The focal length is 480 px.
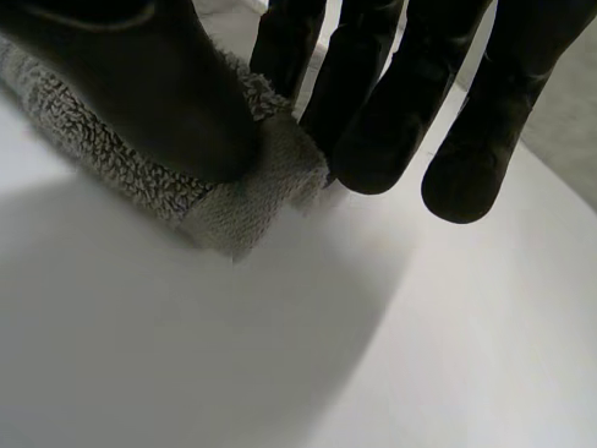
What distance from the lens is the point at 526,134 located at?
589 millimetres

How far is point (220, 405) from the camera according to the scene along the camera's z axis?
112 millimetres

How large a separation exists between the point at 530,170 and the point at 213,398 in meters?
0.507

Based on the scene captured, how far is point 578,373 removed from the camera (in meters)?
0.237

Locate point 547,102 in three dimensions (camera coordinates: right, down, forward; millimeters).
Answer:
(298, -145, 568)

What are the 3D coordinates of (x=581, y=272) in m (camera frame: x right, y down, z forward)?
(0.214, 0.037, 0.358)

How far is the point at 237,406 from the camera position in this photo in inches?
4.52

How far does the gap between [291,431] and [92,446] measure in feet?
0.155

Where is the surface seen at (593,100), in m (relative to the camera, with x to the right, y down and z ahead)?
(0.342, -0.142, 0.547)

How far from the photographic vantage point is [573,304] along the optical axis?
0.299 m

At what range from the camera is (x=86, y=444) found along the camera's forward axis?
0.092 m

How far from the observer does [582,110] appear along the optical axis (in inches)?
21.87

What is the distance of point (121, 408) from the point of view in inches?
3.93

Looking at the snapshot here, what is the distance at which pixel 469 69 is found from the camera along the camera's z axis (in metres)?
0.589
